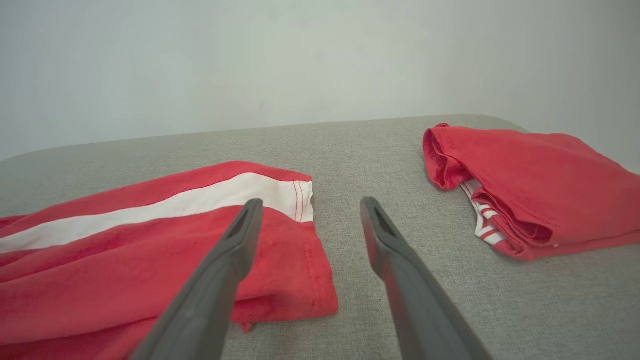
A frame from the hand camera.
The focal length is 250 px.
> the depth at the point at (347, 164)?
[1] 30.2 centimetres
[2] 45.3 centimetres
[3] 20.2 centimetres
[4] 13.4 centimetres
[1]
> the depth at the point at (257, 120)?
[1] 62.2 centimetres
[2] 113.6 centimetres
[1]
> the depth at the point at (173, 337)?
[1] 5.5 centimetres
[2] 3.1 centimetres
[1]
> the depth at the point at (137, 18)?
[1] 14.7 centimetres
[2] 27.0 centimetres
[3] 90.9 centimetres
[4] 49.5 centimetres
[4]
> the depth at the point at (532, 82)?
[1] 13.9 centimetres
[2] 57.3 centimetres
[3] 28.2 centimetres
[2]
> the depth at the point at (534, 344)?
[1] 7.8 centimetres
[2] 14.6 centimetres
[2]
